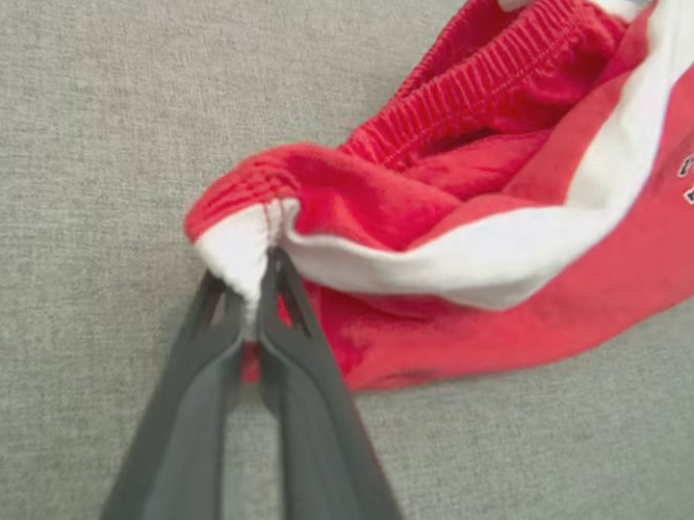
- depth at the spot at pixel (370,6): 23.5 cm
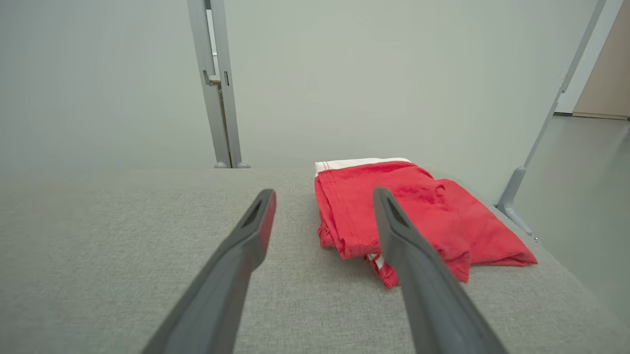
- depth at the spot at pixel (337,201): 26.7 cm
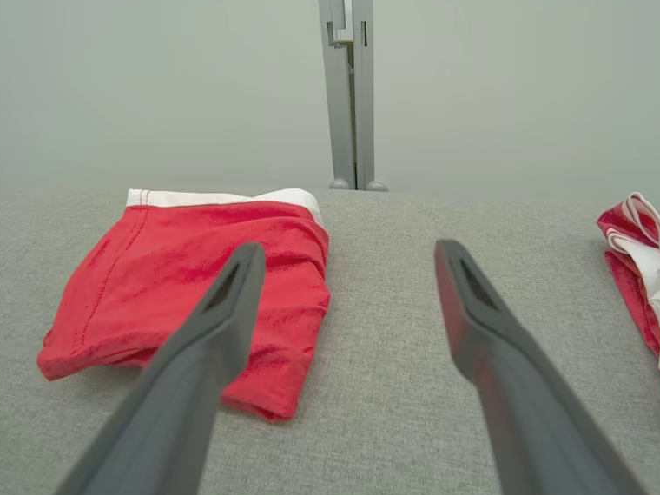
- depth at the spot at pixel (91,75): 78.3 cm
